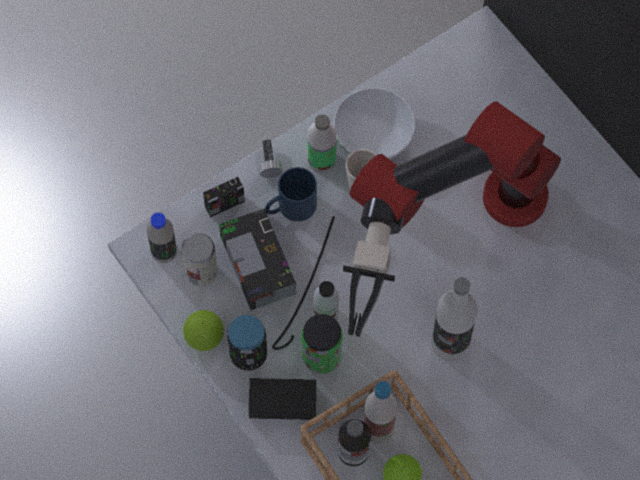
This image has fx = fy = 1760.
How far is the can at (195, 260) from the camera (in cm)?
346.5
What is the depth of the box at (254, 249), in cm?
357.8
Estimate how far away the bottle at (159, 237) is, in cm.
345.5
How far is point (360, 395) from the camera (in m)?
3.38
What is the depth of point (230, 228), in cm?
354.7
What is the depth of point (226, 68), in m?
4.55
